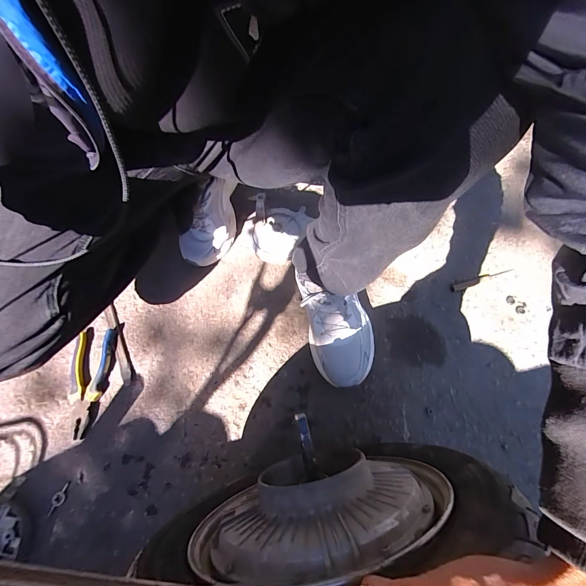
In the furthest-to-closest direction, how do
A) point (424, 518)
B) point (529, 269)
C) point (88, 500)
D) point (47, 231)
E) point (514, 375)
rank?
point (529, 269), point (514, 375), point (88, 500), point (47, 231), point (424, 518)

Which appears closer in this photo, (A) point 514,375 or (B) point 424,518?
(B) point 424,518

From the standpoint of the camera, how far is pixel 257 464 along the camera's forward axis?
0.509m

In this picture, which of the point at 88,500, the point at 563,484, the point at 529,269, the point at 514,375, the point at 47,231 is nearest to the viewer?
the point at 563,484

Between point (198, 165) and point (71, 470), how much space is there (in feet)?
1.735

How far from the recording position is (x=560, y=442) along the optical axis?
0.161 metres

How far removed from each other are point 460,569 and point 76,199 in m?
0.465

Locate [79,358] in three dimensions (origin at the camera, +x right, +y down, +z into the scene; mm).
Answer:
(-398, 121, 582)

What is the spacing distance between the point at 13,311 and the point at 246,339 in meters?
0.348

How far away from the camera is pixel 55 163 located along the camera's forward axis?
1.116 ft

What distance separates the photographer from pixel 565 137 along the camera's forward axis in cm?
15.6

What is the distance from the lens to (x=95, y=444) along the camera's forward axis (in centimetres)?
53.1

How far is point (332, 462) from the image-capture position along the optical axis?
0.343m

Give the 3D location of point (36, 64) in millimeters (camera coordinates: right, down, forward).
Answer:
(-155, -138, 189)

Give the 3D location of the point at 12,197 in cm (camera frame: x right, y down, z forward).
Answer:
(-30.4, -10.3, 34.0)

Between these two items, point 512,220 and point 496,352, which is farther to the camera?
point 512,220

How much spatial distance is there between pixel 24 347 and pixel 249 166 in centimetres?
33.3

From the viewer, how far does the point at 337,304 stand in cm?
51.1

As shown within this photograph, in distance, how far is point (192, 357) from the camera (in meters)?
0.591

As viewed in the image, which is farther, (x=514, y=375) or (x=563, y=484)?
(x=514, y=375)

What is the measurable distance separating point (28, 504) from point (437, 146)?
724mm

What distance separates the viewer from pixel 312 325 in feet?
1.768

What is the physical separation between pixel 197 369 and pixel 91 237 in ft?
1.004
